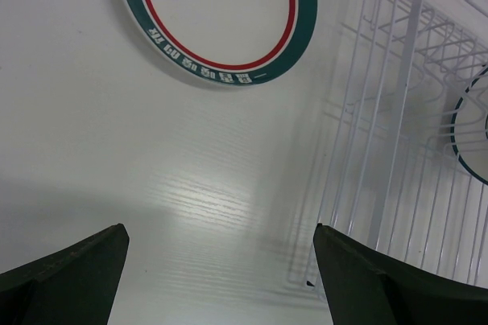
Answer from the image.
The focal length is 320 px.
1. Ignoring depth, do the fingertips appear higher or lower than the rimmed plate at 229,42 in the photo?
In the photo, the fingertips appear lower than the rimmed plate at 229,42.
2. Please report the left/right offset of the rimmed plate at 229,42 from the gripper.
It's 4 millimetres right.
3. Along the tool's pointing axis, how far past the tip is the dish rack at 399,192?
About 170 millimetres, forward only.
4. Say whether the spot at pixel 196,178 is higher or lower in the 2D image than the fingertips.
In the 2D image, the spot at pixel 196,178 appears higher than the fingertips.
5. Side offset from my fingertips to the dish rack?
Approximately 217 millimetres right.
